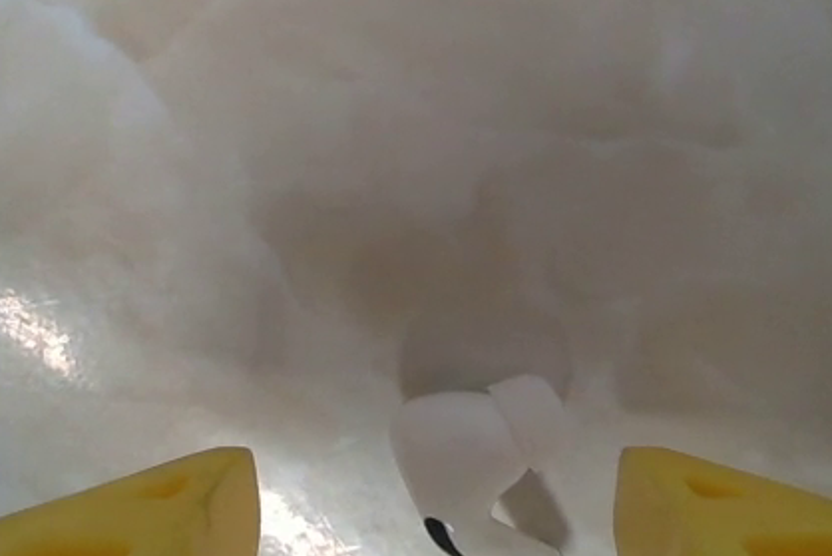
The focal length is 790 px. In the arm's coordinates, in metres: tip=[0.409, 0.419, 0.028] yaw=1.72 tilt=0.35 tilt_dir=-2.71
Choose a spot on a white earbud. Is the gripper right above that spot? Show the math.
White earbud: at (464, 445)
Going straight down, the gripper lands at: (439, 478)
Error right in the picture ~ 0.004 m
Error up in the picture ~ 0.004 m
Picture right, in the arm's axes = (cos(yaw), sin(yaw)) = (cos(1.72), sin(1.72)) = (-0.149, 0.989)
Picture up, in the arm's axes = (-sin(yaw), cos(yaw)) = (-0.989, -0.149)
Move = error right * picture right + error up * picture up = 0.004 * (-0.149, 0.989) + 0.004 * (-0.989, -0.149) = (-0.005, 0.003) m
Target = tip + move = (0.409, 0.419) + (-0.005, 0.003) = (0.404, 0.422) m
Distance to move = sqrt((-0.005)**2 + 0.003**2) = 0.006 m
Lined up (within 0.02 m)? 0.006 < 0.02, so yes
